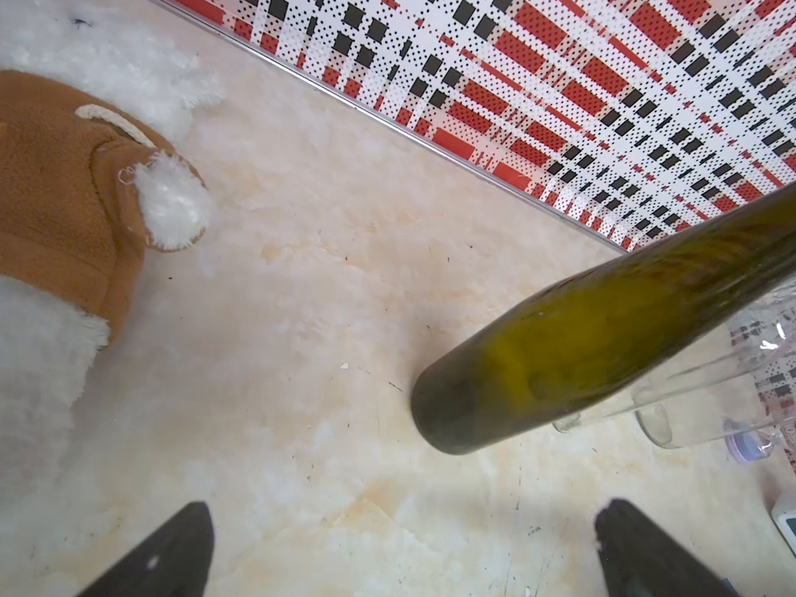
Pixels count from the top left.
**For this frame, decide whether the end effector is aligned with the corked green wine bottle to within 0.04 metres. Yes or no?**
no

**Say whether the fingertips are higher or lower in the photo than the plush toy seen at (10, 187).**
lower

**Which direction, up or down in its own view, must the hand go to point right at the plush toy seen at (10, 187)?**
up

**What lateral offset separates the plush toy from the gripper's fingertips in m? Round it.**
0.18 left

